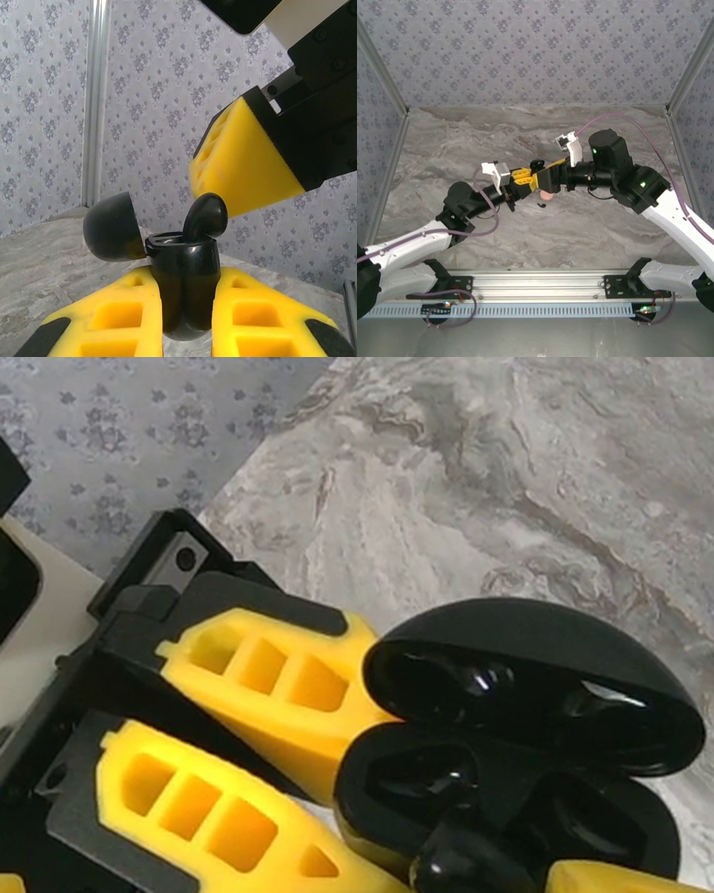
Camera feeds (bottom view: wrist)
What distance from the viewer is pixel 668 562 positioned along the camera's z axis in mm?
459

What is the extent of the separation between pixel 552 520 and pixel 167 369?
384mm

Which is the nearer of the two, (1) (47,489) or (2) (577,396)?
(2) (577,396)

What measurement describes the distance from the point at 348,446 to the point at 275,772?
1.707 ft

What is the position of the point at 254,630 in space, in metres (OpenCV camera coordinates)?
(-0.020, 0.001, 0.148)

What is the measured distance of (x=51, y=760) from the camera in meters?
0.155

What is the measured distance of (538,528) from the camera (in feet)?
1.683

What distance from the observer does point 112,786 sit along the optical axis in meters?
0.137

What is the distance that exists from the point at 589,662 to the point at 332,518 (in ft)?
1.697

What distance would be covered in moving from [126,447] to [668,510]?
468 mm

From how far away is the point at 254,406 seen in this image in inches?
29.78

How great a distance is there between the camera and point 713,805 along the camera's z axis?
1.275ft

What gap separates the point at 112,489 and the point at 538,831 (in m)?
0.669

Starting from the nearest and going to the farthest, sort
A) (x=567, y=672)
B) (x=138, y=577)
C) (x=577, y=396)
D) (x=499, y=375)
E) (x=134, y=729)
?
1. (x=567, y=672)
2. (x=134, y=729)
3. (x=138, y=577)
4. (x=577, y=396)
5. (x=499, y=375)

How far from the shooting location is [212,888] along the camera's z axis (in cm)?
12.3

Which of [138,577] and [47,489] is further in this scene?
[47,489]

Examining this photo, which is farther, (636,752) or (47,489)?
(47,489)

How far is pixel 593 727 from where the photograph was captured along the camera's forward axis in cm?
11.2

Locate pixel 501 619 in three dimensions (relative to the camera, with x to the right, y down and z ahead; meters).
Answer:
(0.021, -0.001, 0.114)

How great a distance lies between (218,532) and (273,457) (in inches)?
3.34

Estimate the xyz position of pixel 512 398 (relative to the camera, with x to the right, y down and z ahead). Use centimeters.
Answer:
(11.4, -16.7, 57.7)

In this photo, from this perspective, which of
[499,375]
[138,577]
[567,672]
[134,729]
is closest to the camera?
[567,672]

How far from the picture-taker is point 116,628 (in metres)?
0.162
